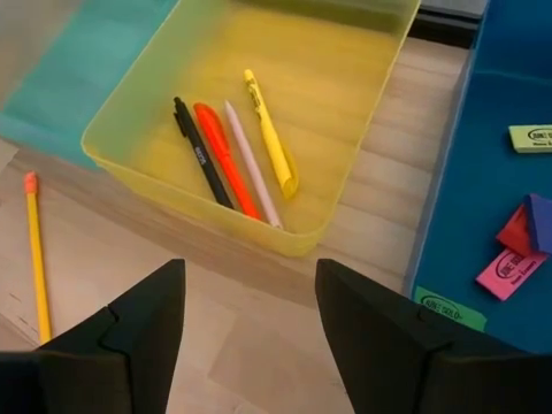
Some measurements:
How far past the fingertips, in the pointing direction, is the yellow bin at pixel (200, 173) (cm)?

Roughly 21.8 centimeters.

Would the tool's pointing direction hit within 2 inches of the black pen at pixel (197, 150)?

Yes

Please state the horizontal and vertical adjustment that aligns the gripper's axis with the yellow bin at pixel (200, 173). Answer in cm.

Shift 3.1 centimeters left and 3.0 centimeters down.

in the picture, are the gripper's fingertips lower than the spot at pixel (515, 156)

Yes.

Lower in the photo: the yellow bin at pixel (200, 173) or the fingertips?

The fingertips are lower in the photo.

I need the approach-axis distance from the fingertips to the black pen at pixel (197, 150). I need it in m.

0.225 meters or so.

